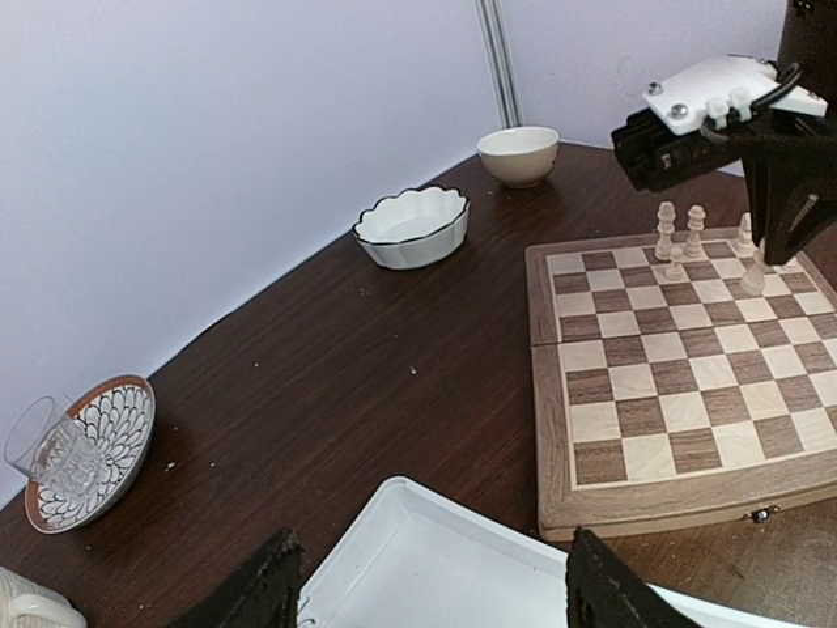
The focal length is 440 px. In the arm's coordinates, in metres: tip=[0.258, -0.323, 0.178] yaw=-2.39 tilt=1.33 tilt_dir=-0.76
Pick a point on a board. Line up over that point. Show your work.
Board: at (687, 391)
Where the gripper would land: below the picture
Offset right in the picture ≈ 0.140 m
Offset up in the picture ≈ 0.138 m
Picture right, in the arm's axes = (cos(yaw), sin(yaw)) = (cos(-2.39), sin(-2.39)) = (-0.731, -0.683)
Picture up, in the arm's axes = (-sin(yaw), cos(yaw)) = (0.683, -0.731)
Move = offset right · picture right + offset up · picture up = 0.140 · (-0.731, -0.683) + 0.138 · (0.683, -0.731) = (-0.008, -0.196) m
Target = tip + move = (0.258, -0.323) + (-0.008, -0.196) = (0.250, -0.519) m
Distance to move = √((-0.008)² + (-0.196)²) = 0.196 m
Already lined up (within 0.02 m)? 0.196 ≥ 0.02, so no
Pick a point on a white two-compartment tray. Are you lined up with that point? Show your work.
White two-compartment tray: at (420, 561)
Where the gripper would land: below the picture
Offset right in the picture ≈ -0.049 m
Offset up in the picture ≈ 0.061 m
Picture right, in the arm's axes = (cos(yaw), sin(yaw)) = (cos(-2.39), sin(-2.39)) = (-0.731, -0.683)
Picture up, in the arm's axes = (-sin(yaw), cos(yaw)) = (0.683, -0.731)
Move = offset right · picture right + offset up · picture up = -0.049 · (-0.731, -0.683) + 0.061 · (0.683, -0.731) = (0.077, -0.011) m
Target = tip + move = (0.258, -0.323) + (0.077, -0.011) = (0.335, -0.334) m
Distance to move = √(0.077² + (-0.011)²) = 0.078 m
Lined up (within 0.02 m)? 0.078 ≥ 0.02, so no
